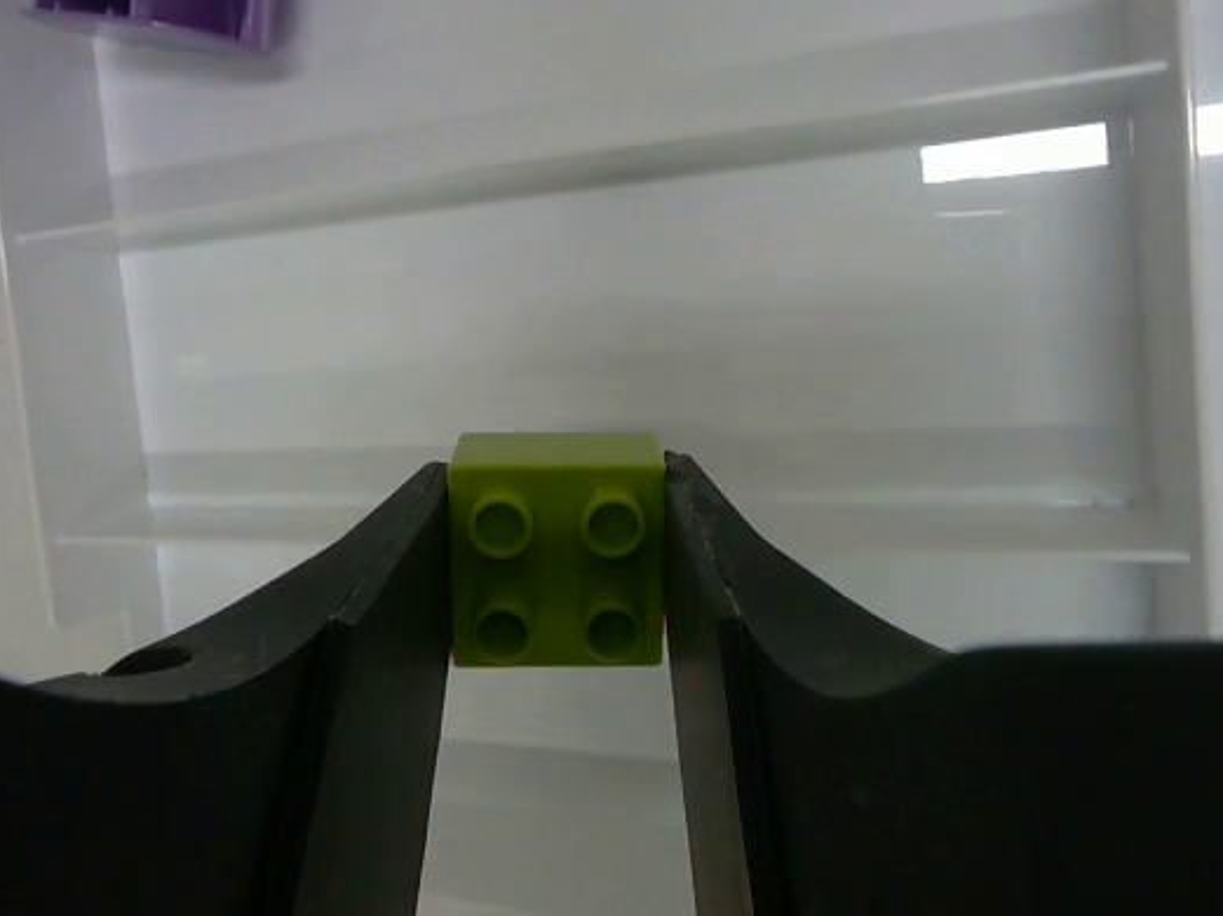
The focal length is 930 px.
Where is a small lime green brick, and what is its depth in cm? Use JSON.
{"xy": [555, 515], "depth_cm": 13.2}
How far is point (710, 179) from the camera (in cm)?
20.4
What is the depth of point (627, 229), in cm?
21.2
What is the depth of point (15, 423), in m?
0.290
